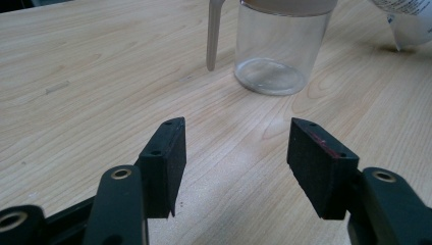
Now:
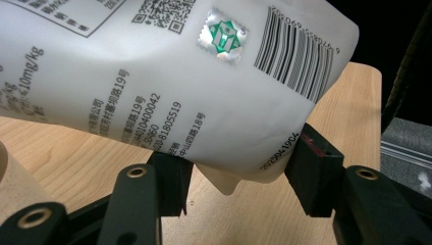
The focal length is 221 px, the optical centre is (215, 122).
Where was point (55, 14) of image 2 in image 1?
out of view
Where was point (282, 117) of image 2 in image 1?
out of view
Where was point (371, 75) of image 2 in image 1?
out of view
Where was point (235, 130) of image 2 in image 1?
out of view
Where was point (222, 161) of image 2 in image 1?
out of view
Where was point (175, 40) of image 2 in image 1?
out of view
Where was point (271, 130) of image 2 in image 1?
out of view
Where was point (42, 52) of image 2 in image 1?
out of view
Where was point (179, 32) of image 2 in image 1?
out of view
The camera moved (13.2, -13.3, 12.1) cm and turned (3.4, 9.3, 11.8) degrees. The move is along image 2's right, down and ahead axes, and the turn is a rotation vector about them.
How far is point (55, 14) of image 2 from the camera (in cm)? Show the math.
In image 1: out of view, so can't triangulate
Depth ≈ 4.9 cm
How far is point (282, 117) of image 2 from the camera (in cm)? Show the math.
In image 1: out of view, so can't triangulate
Depth ≈ 7.1 cm
